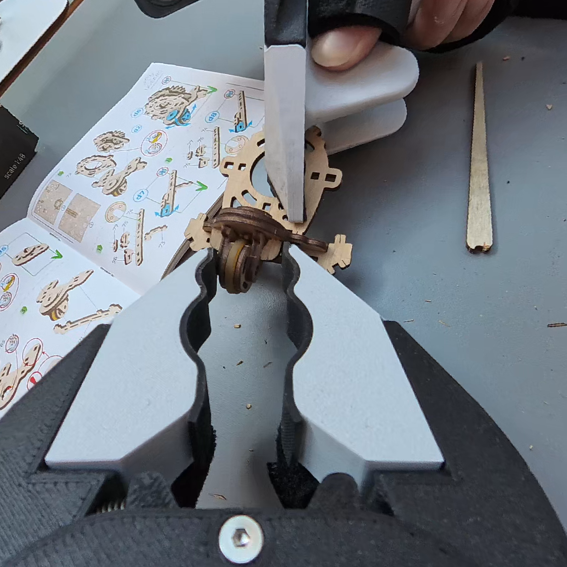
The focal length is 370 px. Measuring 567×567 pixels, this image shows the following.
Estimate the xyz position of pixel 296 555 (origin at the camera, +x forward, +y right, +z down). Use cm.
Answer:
(4.9, 0.1, 3.6)

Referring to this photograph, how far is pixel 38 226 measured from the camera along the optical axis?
0.237m

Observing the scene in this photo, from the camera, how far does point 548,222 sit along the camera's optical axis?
15.2cm

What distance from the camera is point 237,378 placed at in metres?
0.159

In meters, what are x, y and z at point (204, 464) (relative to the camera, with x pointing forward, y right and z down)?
(0.146, -0.033, 0.072)

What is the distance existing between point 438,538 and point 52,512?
5.8cm

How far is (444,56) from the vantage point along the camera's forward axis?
200 millimetres

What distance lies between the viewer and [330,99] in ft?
0.475

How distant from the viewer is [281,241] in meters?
0.141

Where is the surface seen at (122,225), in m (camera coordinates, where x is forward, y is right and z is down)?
(0.206, -0.095, -0.034)

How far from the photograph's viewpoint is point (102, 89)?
0.285 metres

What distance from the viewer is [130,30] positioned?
0.312 meters

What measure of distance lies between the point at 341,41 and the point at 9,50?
41.7 cm

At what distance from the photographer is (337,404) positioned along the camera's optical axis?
7.5 centimetres
